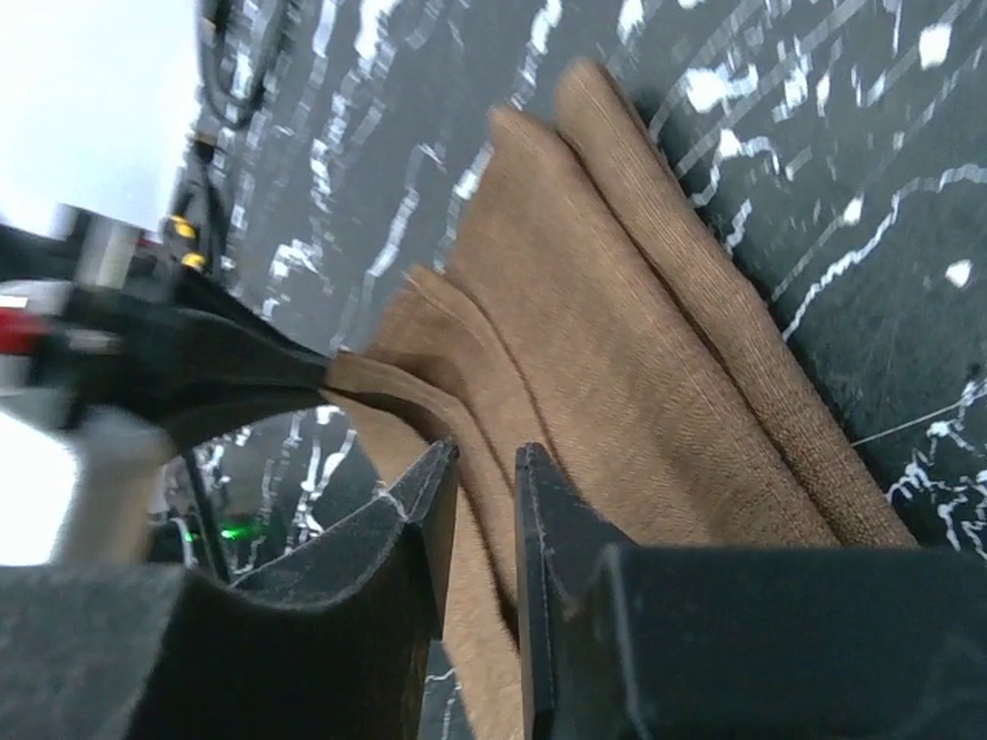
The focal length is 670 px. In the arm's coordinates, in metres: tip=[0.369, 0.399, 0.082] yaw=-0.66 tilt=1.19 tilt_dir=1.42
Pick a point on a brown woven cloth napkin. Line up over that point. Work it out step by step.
Brown woven cloth napkin: pixel (589, 343)
Where the gripper would land: (642, 449)
Offset right in the picture ≈ -0.018 m
Offset up in the picture ≈ 0.031 m
Picture right, in the arm's axes = (cos(yaw), sin(yaw)) = (cos(-0.66), sin(-0.66)) = (0.790, -0.613)
Picture up, in the arm's axes = (-sin(yaw), cos(yaw)) = (0.613, 0.790)
Move = offset right * picture right + offset up * picture up = -0.018 * (0.790, -0.613) + 0.031 * (0.613, 0.790) = (0.005, 0.036) m
Goal = tip + move = (0.369, 0.399) + (0.005, 0.036) = (0.374, 0.435) m
Distance to move = sqrt(0.005^2 + 0.036^2) = 0.036 m
Already lined up (within 0.02 m)? 0.036 >= 0.02, so no
